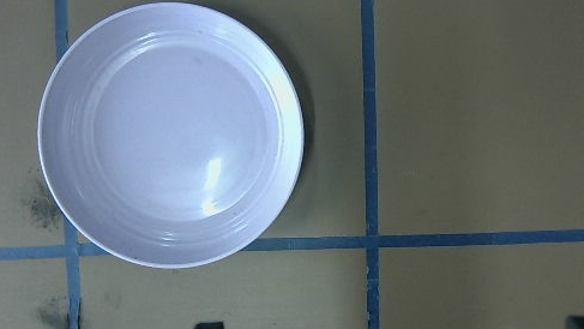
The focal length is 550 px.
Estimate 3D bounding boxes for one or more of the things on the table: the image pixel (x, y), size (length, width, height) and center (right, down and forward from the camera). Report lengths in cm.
1. white plate: [170, 135], [19.3, 19.1, 2.4], [-8.9, -2.3, 44.1] cm

